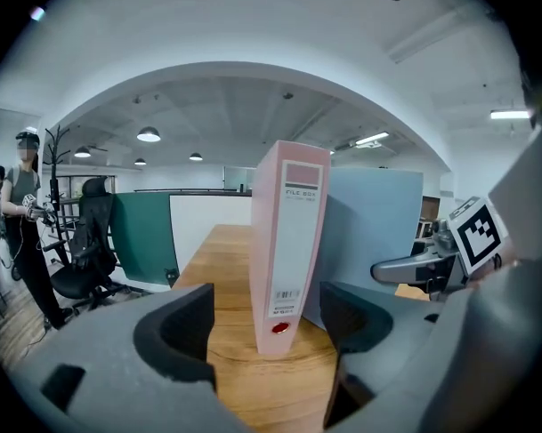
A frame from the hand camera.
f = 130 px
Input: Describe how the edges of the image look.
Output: The corners are dark and the view is curved by a wide-angle, fisheye-like lens.
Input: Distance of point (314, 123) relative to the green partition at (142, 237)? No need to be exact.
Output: ~4846 mm
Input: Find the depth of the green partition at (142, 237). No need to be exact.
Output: Around 847 mm.
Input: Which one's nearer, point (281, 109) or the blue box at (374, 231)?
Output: The blue box at (374, 231) is the nearer one.
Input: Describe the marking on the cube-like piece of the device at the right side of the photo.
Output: It has a black-and-white square fiducial marker pattern.
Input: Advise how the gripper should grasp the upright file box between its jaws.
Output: Squeeze gently on its sides
